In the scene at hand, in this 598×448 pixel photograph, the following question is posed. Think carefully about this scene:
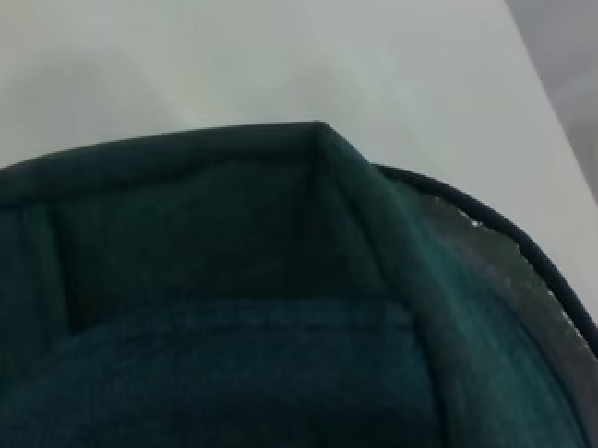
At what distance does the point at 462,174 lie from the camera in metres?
0.757

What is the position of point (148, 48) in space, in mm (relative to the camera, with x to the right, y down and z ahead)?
(-72, -84, 532)

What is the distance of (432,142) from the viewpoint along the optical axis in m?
0.739

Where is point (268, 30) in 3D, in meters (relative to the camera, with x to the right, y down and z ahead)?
(-0.017, -0.109, 0.628)

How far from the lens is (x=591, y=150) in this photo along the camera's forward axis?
1.670 m

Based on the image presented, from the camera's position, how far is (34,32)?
0.472 metres

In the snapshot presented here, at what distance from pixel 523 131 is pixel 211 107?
37.6cm

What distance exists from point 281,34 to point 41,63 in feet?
0.658

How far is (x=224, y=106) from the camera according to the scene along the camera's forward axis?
56.6cm

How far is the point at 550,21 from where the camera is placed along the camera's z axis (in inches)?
43.98

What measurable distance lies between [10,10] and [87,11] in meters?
0.050

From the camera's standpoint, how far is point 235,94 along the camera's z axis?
57.7cm

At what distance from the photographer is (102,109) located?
49.0 cm

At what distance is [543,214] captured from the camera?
835 millimetres

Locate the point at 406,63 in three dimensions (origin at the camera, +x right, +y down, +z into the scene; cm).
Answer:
(7.2, -10.7, 75.3)

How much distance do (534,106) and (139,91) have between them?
0.470 metres
